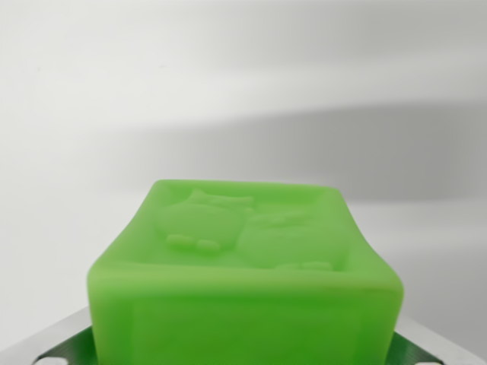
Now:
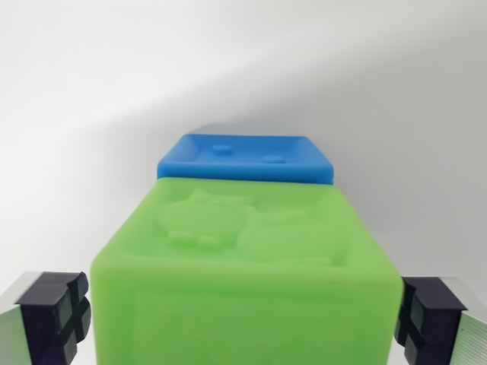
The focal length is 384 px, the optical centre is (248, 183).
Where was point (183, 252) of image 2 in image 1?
moved
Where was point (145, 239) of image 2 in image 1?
moved
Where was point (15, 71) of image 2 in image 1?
out of view
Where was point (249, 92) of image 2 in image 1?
out of view
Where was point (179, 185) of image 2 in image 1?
moved
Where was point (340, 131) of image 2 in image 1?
out of view
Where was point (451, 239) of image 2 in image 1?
out of view
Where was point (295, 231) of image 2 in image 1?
moved
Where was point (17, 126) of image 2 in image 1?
out of view
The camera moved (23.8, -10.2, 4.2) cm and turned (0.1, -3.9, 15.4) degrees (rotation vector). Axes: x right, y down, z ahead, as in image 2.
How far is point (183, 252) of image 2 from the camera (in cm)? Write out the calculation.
In image 1: it moved, so can't triangulate
Depth by eye ~ 7.4 cm
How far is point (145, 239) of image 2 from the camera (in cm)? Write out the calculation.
In image 1: it moved, so can't triangulate
Depth by eye ~ 7.5 cm
